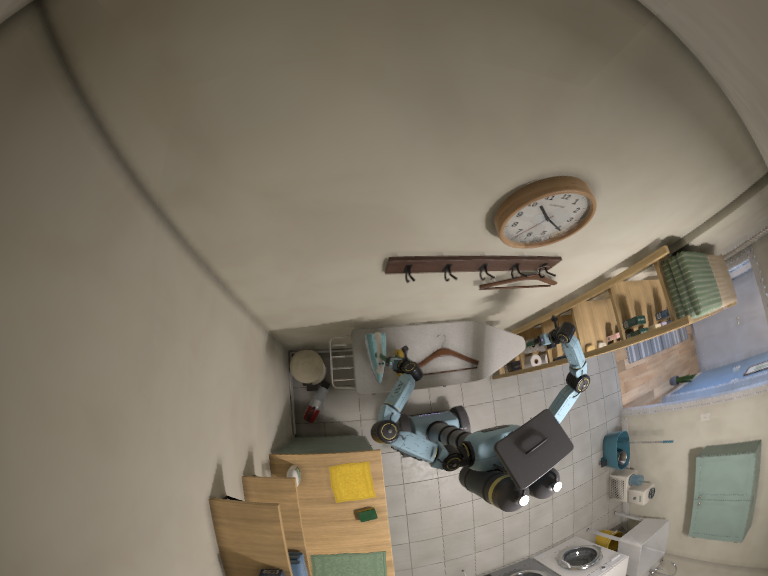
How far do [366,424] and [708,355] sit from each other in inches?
228.41

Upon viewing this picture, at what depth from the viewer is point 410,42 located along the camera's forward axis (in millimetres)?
305

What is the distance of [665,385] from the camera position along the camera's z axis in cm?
276.3

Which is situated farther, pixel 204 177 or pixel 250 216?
pixel 250 216

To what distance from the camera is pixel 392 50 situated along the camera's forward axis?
0.316m

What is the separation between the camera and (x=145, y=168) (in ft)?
1.380

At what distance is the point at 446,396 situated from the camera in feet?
8.015

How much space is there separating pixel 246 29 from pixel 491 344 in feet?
6.077

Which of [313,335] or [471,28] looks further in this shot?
[313,335]

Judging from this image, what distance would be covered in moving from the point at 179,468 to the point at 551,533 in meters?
3.427

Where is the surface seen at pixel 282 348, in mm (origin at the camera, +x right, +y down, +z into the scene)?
(-756, 450, 2084)

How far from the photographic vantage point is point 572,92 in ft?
1.190

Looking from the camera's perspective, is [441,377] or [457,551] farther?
[457,551]

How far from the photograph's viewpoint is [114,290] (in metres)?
0.393

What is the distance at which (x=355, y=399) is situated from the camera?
234.1 centimetres

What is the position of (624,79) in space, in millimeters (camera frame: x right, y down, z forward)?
(430, -373, 307)

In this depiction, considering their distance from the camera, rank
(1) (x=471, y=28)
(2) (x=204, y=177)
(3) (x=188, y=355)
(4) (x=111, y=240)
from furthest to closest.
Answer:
(3) (x=188, y=355) → (2) (x=204, y=177) → (4) (x=111, y=240) → (1) (x=471, y=28)

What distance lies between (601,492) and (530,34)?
403.3cm

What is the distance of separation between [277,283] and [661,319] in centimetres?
208.5

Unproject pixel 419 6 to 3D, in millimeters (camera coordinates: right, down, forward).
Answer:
(45, -355, 251)

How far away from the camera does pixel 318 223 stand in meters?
0.710

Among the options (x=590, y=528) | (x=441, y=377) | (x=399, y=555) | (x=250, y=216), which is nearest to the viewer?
(x=250, y=216)

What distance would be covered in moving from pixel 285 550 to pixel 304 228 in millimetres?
923
